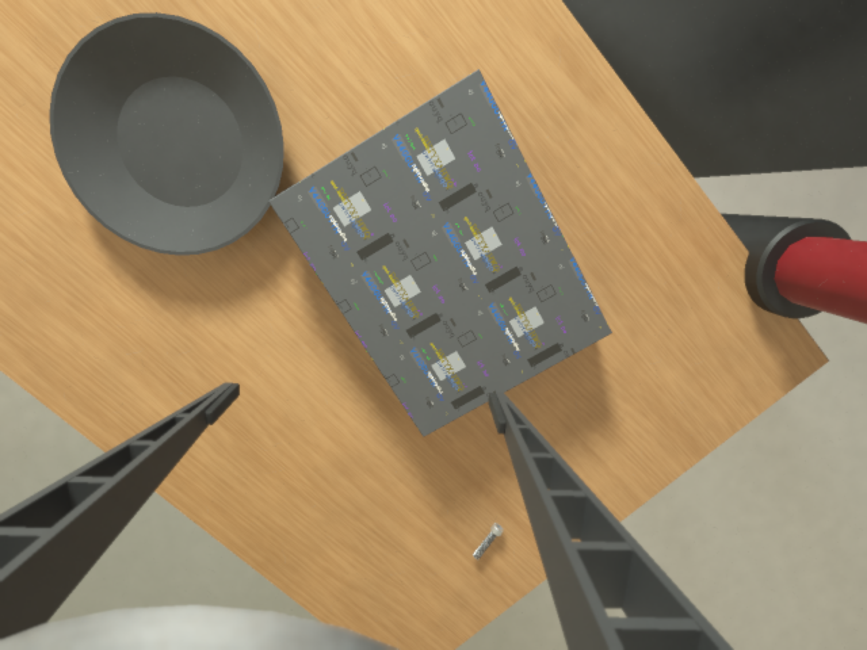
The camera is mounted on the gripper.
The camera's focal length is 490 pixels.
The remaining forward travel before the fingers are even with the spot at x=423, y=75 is 281 millimetres.
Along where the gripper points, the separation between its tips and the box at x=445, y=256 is 232 millimetres.
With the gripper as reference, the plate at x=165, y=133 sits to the left.
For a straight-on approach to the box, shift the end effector 38 millimetres right and 19 millimetres up.
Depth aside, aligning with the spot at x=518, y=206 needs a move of 95 millimetres right and 58 millimetres up.
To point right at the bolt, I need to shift 87 millimetres right and 279 millimetres down.
